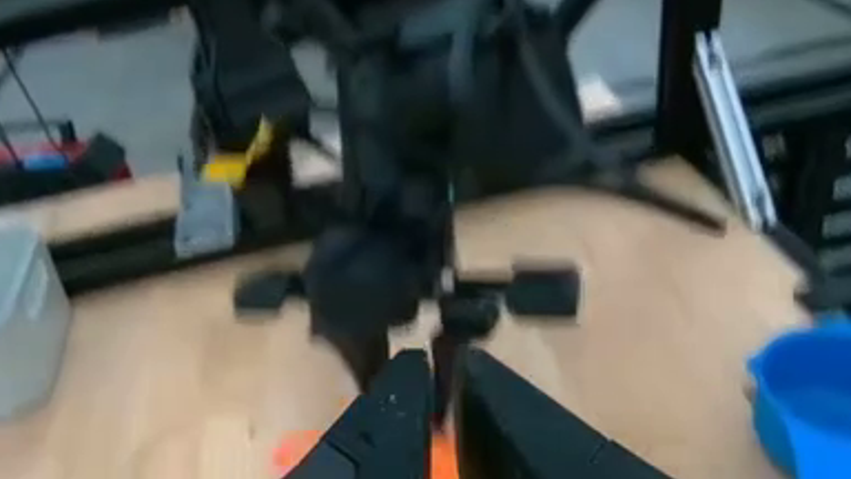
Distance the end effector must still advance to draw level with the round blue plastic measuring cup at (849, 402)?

24.7 cm

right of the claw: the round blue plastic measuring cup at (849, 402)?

Yes

